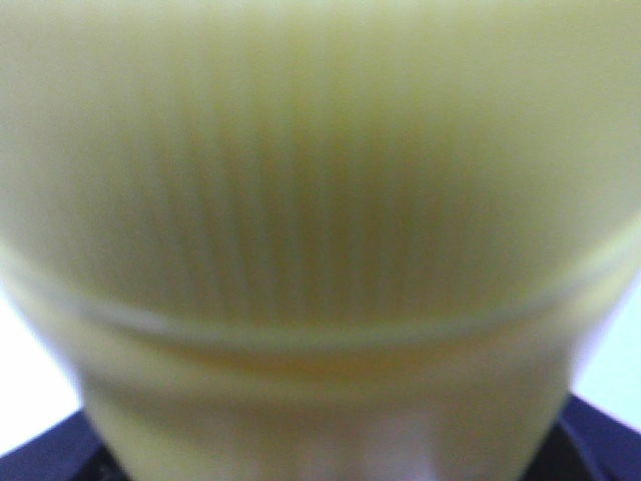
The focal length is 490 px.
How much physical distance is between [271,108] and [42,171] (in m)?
0.06

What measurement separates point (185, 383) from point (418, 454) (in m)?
0.04

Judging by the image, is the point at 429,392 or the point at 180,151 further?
the point at 180,151

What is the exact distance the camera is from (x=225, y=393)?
9.4 centimetres

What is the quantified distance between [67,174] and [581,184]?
137 mm

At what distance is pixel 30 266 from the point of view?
138 mm

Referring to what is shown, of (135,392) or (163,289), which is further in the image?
(163,289)

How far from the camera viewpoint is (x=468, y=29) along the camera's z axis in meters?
0.12

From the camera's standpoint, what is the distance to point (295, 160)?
11.9cm

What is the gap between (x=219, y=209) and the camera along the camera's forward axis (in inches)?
4.86

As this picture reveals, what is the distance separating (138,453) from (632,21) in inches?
5.71

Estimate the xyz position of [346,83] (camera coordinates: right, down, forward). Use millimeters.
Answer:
(7, -35, 119)

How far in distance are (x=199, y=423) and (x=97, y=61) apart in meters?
0.09

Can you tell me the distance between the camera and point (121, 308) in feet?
0.41

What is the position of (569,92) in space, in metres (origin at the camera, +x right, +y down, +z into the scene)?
(0.062, -0.034, 0.123)

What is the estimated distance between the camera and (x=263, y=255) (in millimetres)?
124

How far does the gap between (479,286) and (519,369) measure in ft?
0.08

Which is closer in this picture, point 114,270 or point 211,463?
point 211,463

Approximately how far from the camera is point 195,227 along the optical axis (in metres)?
0.12

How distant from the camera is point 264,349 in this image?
0.372 feet

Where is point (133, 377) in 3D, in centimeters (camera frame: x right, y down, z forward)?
(-3.7, 3.0, 9.9)
